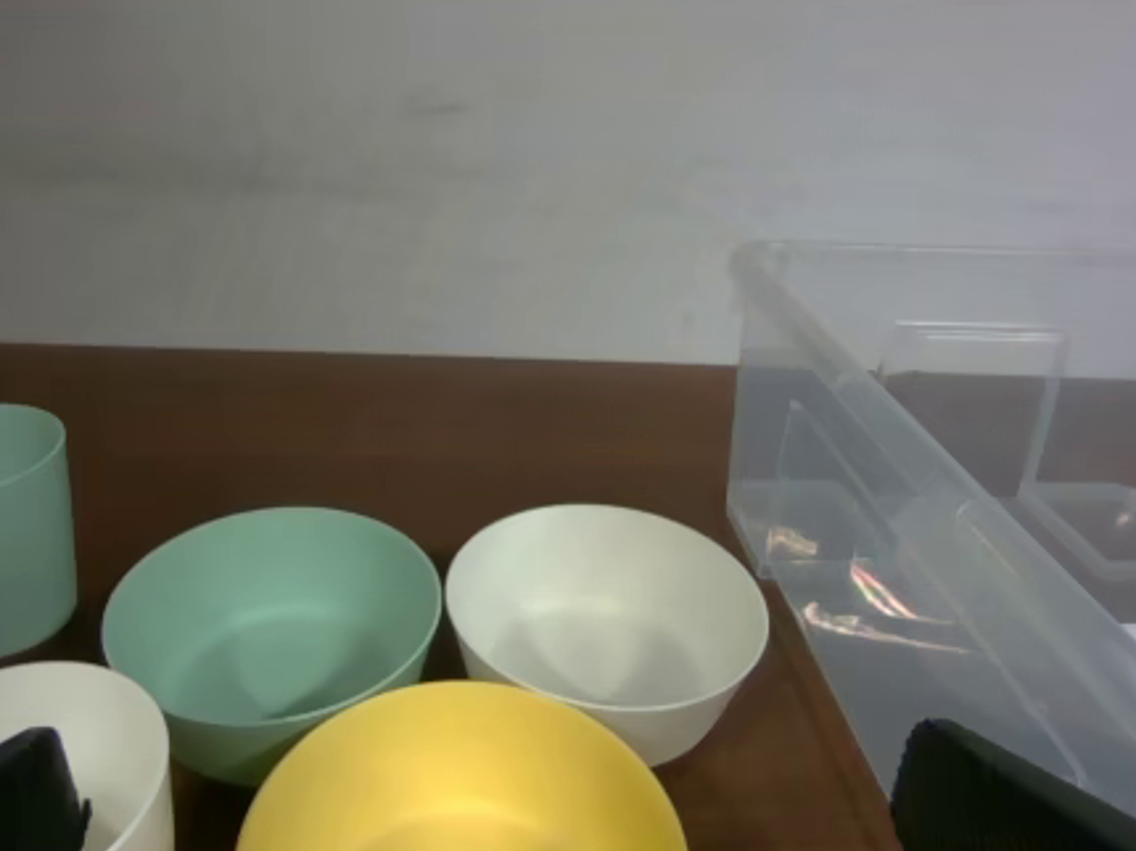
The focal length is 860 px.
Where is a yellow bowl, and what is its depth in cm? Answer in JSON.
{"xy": [461, 820], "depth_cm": 28.3}
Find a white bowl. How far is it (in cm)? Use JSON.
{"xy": [608, 614], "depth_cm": 37.8}
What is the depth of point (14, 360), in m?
0.595
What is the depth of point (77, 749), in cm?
22.5
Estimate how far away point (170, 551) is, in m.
0.335
